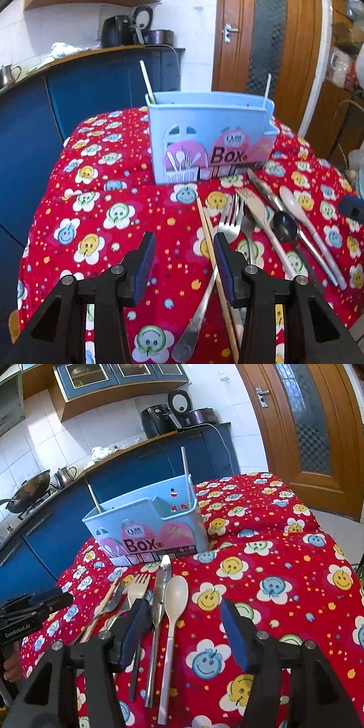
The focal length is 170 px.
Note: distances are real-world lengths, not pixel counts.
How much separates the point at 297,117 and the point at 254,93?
0.446 m

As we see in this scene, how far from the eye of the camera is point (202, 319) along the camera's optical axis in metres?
0.111

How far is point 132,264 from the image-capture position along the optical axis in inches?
3.20

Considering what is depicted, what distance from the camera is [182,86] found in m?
1.442

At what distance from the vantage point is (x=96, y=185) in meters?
0.241

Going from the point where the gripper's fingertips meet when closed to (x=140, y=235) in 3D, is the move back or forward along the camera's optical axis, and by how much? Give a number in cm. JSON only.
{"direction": "forward", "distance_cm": 4.7}

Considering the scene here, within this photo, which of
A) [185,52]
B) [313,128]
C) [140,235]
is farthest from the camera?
[185,52]

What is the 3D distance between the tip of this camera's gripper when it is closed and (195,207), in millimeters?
76

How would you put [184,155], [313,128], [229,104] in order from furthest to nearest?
1. [313,128]
2. [229,104]
3. [184,155]

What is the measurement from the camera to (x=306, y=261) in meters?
0.140

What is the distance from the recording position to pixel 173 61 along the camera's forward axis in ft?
3.722

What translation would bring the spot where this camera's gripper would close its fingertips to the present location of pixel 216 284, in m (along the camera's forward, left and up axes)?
(0.007, -0.028, -0.051)

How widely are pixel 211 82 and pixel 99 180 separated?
4.734 ft

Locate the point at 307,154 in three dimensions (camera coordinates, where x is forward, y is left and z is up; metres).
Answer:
(0.340, -0.307, 0.073)

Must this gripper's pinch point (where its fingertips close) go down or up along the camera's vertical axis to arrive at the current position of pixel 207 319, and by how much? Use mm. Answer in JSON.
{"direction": "down", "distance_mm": 75}

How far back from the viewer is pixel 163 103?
0.216 meters

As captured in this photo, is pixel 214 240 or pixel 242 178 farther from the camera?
pixel 242 178

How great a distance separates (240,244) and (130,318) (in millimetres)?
133

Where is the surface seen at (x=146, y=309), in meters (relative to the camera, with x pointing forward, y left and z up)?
(0.120, 0.033, -0.112)

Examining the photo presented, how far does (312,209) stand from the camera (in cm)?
19.6

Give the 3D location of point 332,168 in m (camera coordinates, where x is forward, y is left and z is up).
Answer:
(0.275, -0.333, 0.036)

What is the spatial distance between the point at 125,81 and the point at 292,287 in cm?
95.8

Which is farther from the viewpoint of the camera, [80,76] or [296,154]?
[80,76]

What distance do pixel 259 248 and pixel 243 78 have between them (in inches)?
57.34

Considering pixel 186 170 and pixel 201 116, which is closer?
pixel 201 116

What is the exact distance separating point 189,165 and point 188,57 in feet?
4.834

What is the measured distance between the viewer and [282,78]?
1060 mm
